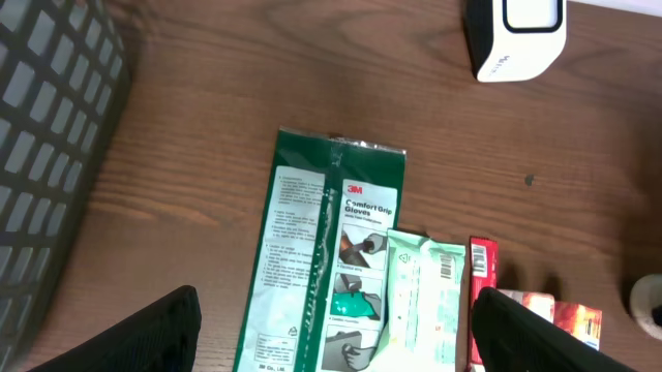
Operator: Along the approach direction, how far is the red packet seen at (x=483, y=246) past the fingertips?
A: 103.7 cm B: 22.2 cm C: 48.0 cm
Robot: B: 22.2 cm
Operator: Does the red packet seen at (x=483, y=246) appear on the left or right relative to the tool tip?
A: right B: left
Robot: A: right
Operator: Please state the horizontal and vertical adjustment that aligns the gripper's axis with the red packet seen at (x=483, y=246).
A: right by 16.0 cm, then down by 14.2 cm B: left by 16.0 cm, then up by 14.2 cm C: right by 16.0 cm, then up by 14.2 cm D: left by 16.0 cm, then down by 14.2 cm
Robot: A: right by 16.0 cm, then down by 14.2 cm
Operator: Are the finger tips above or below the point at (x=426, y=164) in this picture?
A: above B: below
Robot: B: below
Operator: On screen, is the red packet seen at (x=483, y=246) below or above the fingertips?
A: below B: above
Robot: B: above
